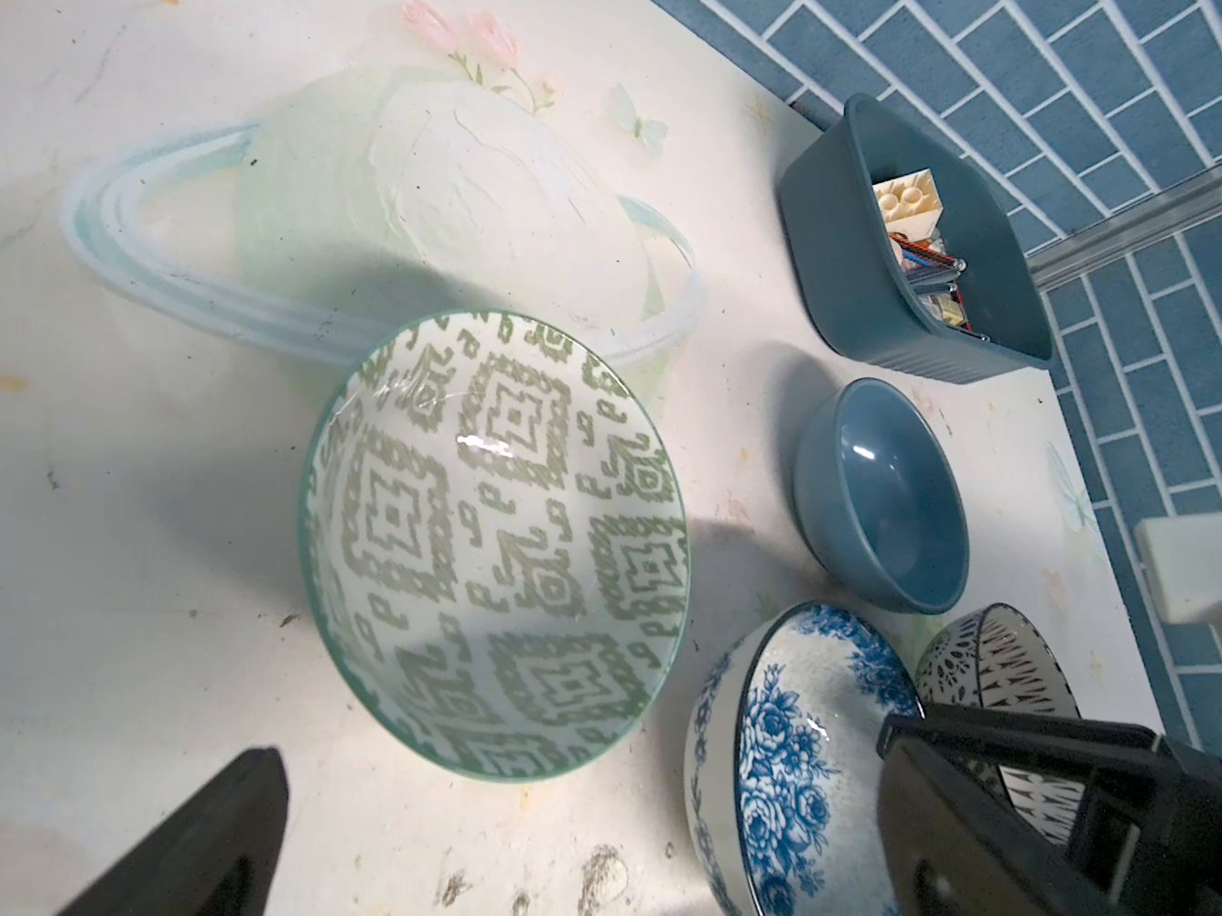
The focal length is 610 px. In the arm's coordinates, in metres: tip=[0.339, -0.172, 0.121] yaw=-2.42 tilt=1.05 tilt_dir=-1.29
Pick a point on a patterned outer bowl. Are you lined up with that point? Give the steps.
Patterned outer bowl: pixel (492, 506)
Where the gripper would land if lowered straight down: (440, 742)
Error right in the image ~ 0.027 m
Error up in the image ~ 0.061 m
Image right, in the arm's axes = (cos(yaw), sin(yaw)) = (cos(-2.42), sin(-2.42)) = (-0.751, -0.661)
Image up, in the arm's axes = (-sin(yaw), cos(yaw)) = (0.661, -0.751)
Move = error right * image right + error up * image up = 0.027 * (-0.751, -0.661) + 0.061 * (0.661, -0.751) = (0.020, -0.064) m
Goal = tip + move = (0.339, -0.172) + (0.020, -0.064) = (0.359, -0.236) m
Length of the move = sqrt(0.020**2 + (-0.064)**2) = 0.067 m
Lined up (within 0.02 m)? 0.067 >= 0.02, so no
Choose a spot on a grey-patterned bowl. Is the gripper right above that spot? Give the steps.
Grey-patterned bowl: pixel (992, 666)
Where the gripper would land if lowered straight down: (440, 742)
Error right in the image ~ 0.285 m
Error up in the image ~ 0.022 m
Image right, in the arm's axes = (cos(yaw), sin(yaw)) = (cos(-2.42), sin(-2.42)) = (-0.751, -0.661)
Image up, in the arm's axes = (-sin(yaw), cos(yaw)) = (0.661, -0.751)
Move = error right * image right + error up * image up = 0.285 * (-0.751, -0.661) + 0.022 * (0.661, -0.751) = (-0.199, -0.205) m
Goal = tip + move = (0.339, -0.172) + (-0.199, -0.205) = (0.140, -0.377) m
Length of the move = sqrt((-0.199)**2 + (-0.205)**2) = 0.286 m
Lined up (within 0.02 m)? 0.286 >= 0.02, so no
